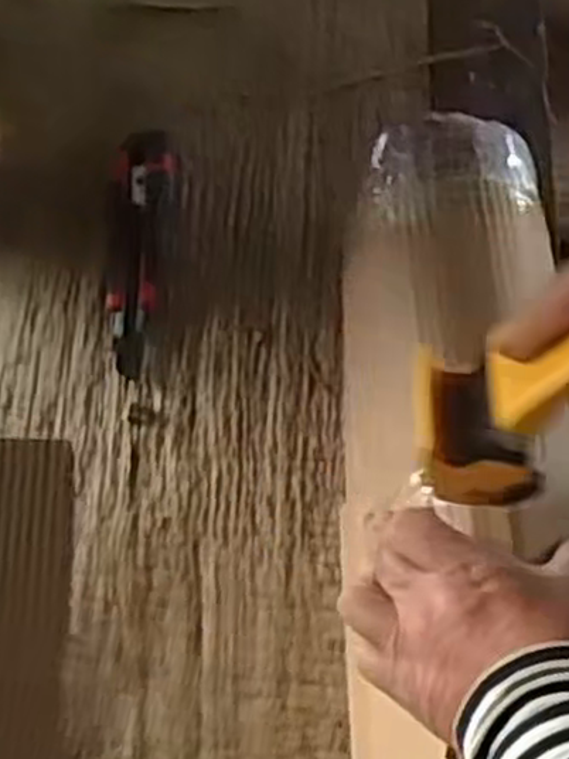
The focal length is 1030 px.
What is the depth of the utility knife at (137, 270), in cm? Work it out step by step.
Opposite edges: (159, 129), (118, 372)
Physical span across the line of sight ≈ 16.6 cm
Span in pixels = √((159 - 118)² + (372 - 129)²) = 246 px
Distance from the camera = focal length · physical span / span in pixels = 1030 · 16.6 / 246 = 69.5 cm
